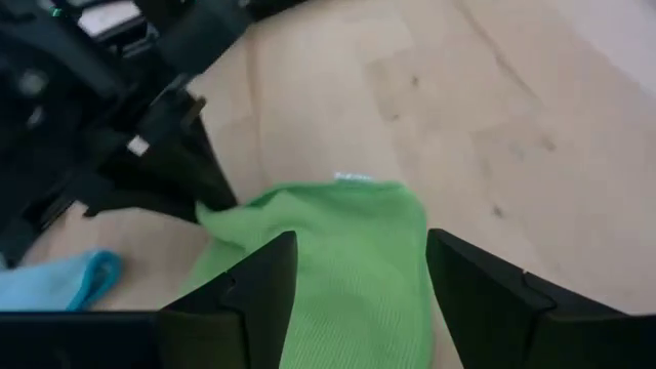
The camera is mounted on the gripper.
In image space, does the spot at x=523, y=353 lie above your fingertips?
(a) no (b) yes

(a) no

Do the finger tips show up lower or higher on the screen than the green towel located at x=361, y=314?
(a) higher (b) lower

(a) higher

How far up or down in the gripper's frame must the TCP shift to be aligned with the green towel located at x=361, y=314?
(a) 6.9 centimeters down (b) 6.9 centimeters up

(a) 6.9 centimeters down

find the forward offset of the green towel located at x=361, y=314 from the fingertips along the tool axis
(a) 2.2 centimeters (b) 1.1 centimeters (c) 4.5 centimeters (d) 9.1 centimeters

(c) 4.5 centimeters

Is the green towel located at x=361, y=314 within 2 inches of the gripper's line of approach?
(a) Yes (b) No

(b) No

